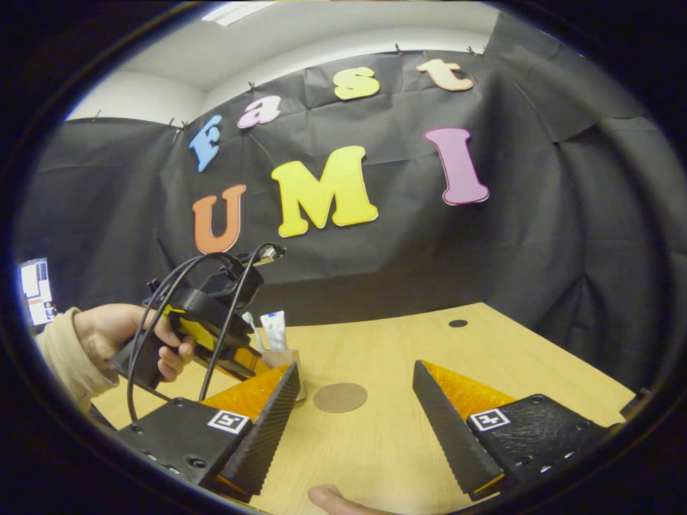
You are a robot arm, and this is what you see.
Q: I'd like the distance from the camera to the surface at [473, 193]. Tell me briefly.
A: That's 0.600 m.
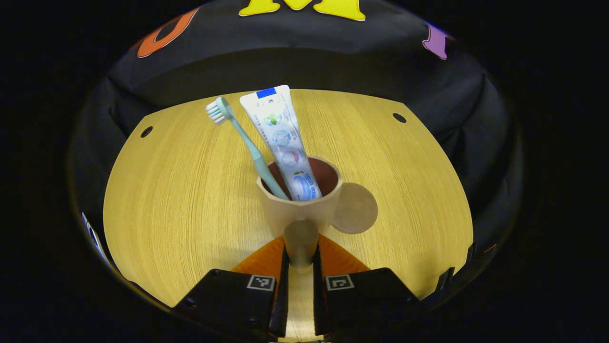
Q: I'd like the distance from the camera to the surface at [403, 163]. Tell me briefly.
A: That's 0.291 m.
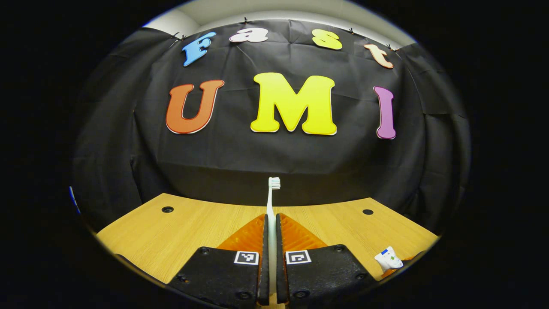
Q: I'd like the distance from the camera to the surface at [234, 140]. Tell me briefly.
A: That's 0.482 m.
